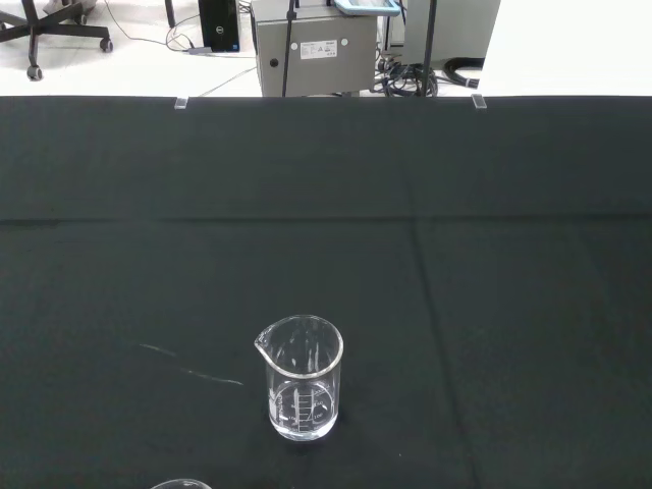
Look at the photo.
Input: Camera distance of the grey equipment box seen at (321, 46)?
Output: Estimated at 183.6 cm.
